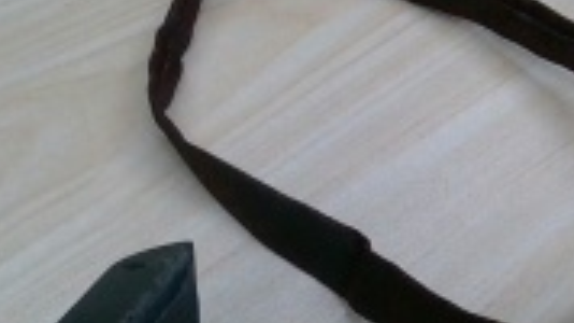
In this picture, how far from the camera is the point at (220, 66) (centimeters)?
Answer:
19.6 cm
Is the point at (459, 101) at less than 8.7 cm from the camera?
Answer:
Nope
Of the two, the point at (40, 121) and the point at (407, 256), which is closest to the camera?
Answer:
The point at (407, 256)
What distance separates the point at (124, 163) from the camera (centimeters)?
Answer:
17.8 cm
does the point at (349, 279) exceed 22 cm in distance from the camera
Answer:
Nope
